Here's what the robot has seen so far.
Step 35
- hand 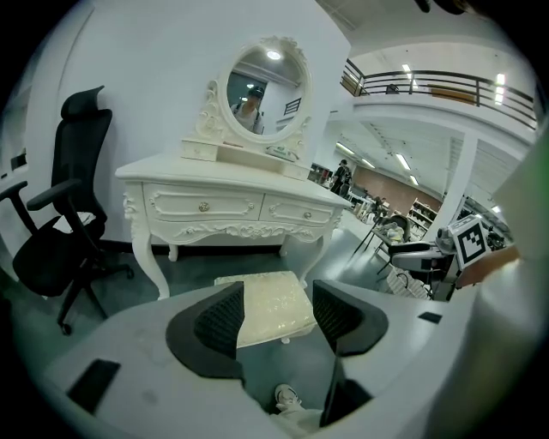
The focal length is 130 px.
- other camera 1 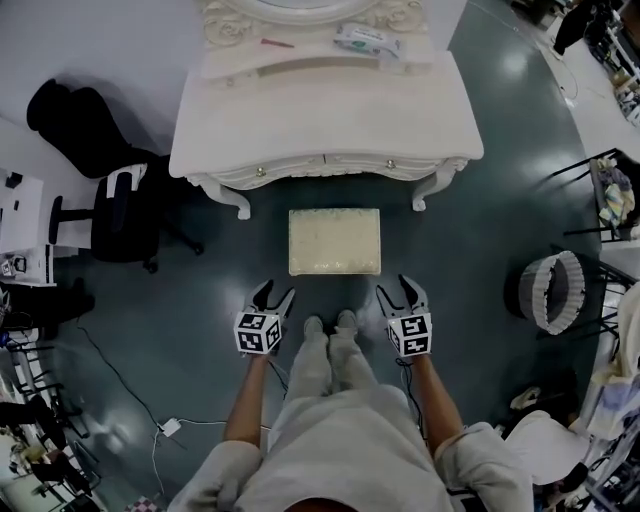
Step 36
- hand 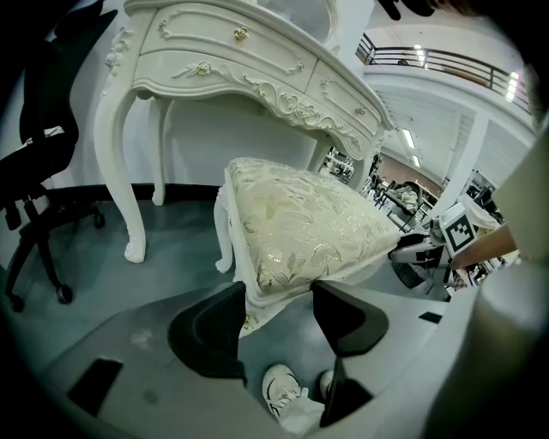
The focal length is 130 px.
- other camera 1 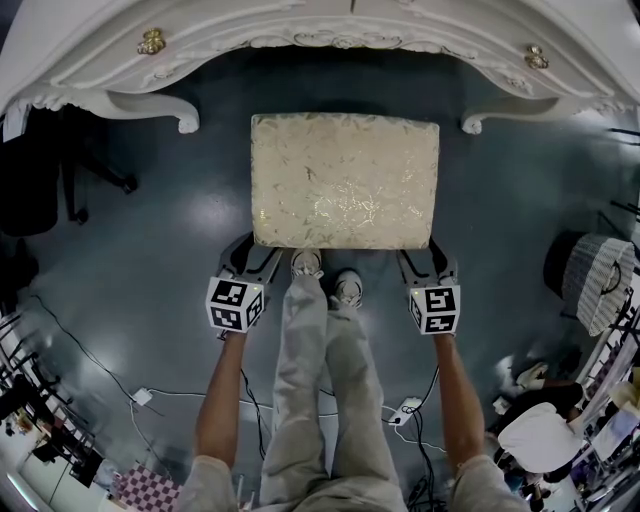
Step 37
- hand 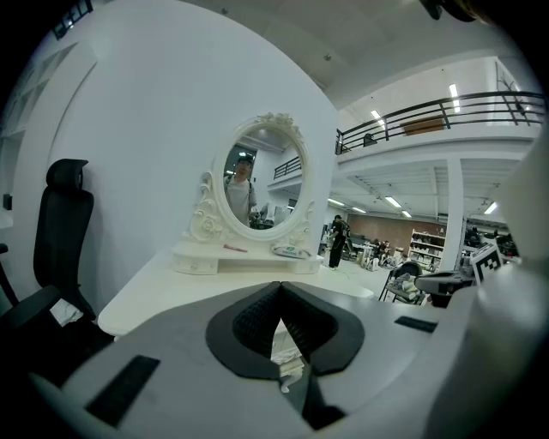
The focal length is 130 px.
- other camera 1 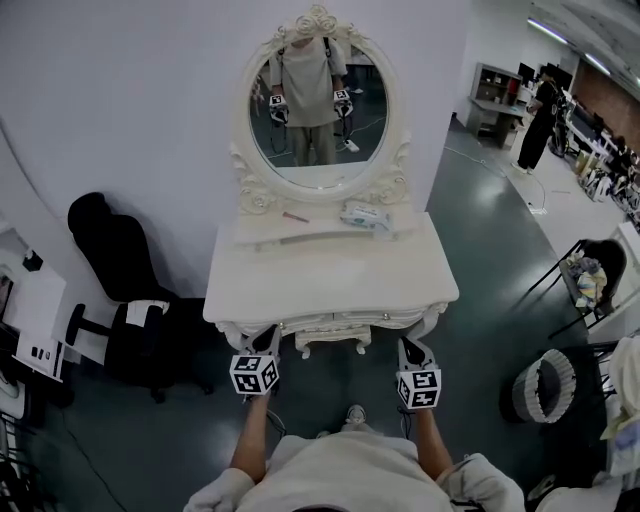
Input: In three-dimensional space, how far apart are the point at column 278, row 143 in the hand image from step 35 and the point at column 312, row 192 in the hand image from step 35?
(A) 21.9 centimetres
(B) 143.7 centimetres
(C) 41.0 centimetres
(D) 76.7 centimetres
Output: (C) 41.0 centimetres
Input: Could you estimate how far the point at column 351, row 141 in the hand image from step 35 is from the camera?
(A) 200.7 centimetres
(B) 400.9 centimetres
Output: (B) 400.9 centimetres
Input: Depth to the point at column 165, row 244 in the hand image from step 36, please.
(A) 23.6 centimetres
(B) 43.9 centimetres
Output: (B) 43.9 centimetres
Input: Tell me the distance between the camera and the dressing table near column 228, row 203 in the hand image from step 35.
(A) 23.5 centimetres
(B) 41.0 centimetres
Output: (B) 41.0 centimetres
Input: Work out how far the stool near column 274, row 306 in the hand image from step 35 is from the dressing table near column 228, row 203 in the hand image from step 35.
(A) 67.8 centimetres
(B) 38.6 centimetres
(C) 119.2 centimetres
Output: (B) 38.6 centimetres
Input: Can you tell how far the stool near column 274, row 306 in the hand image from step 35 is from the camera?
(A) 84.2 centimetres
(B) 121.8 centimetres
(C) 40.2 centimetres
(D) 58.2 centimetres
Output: (C) 40.2 centimetres
